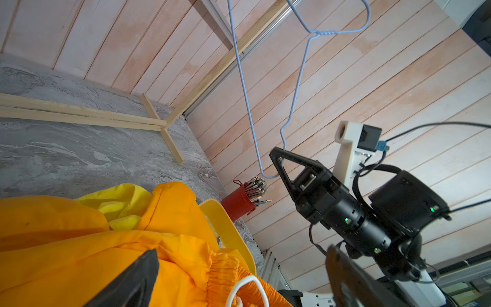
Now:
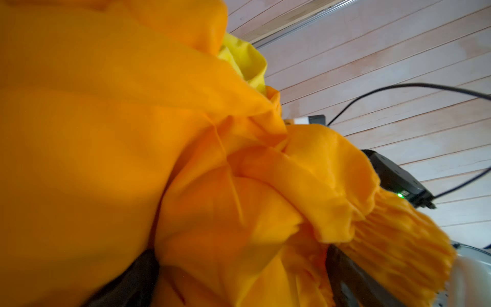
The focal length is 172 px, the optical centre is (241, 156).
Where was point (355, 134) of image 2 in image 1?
[300, 144]
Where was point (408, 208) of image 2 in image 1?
moved
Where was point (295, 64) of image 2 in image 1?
[234, 104]
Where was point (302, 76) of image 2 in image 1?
[243, 111]
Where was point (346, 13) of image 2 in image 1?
[259, 51]
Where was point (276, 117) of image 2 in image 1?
moved
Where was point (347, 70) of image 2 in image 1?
[276, 94]
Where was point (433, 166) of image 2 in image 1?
hidden
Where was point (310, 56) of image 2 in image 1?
[243, 93]
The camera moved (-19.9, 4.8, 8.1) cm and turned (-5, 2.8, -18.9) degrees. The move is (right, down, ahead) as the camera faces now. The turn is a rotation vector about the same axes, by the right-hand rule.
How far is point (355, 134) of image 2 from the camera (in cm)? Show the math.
Same point in image 1: (300, 144)
Lens distortion: small
Corrected for the turn = (300, 144) rotated by (5, -2.8, 18.9) degrees = (294, 148)
Shift in x = 294 - 355 = -61 px
Pixels from centre = 294 - 241 = 53 px
Depth = (focal length * move right - pixels from centre * move ahead) / shift = (172 * (-19.9) - 53 * 8.1) / (-61) = (-3422.8 - 429.3) / (-61) = -3852.1 / (-61) = 63.1 cm
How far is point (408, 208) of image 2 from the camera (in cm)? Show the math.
Same point in image 1: it moved, so can't triangulate
Estimated depth: about 9.7 cm
